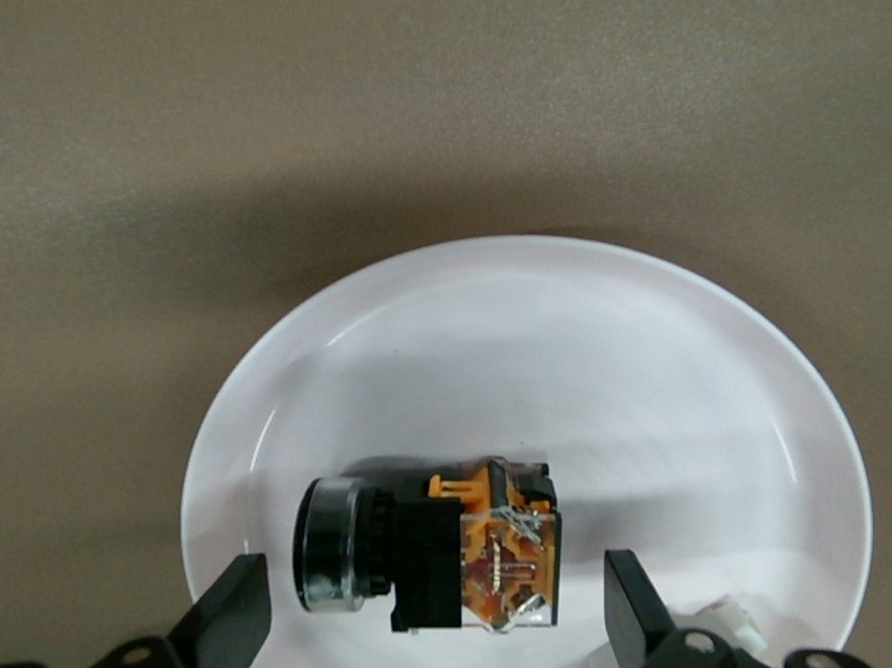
Question: Camera frame question: should the TCP go up or down to point at the orange switch near (432, 546)?
1) up
2) down
Answer: 1)

